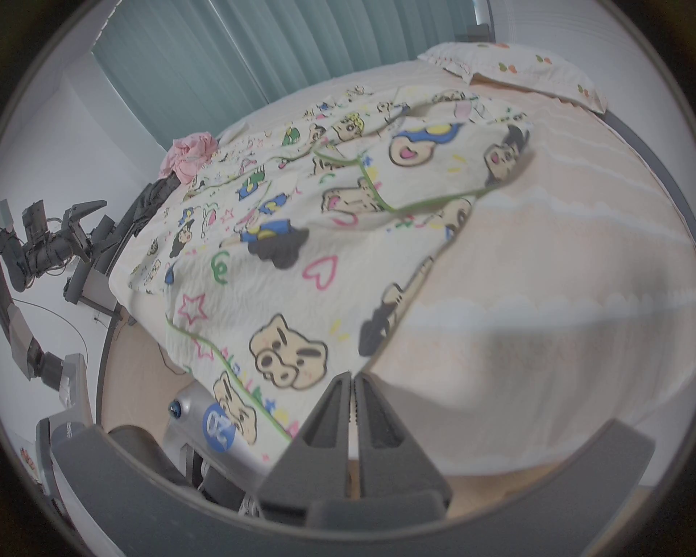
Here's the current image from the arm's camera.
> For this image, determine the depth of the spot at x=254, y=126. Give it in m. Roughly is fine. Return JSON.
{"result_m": 0.54}
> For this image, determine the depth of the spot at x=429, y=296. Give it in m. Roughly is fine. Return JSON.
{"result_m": 0.09}
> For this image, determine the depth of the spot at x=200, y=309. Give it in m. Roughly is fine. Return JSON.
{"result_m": 0.11}
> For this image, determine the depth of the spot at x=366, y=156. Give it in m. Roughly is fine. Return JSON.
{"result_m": 0.11}
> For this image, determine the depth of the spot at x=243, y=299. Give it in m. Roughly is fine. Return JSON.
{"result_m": 0.11}
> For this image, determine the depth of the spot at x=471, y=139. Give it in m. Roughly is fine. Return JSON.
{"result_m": 0.08}
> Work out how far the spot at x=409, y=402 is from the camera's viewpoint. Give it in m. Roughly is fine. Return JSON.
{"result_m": 0.07}
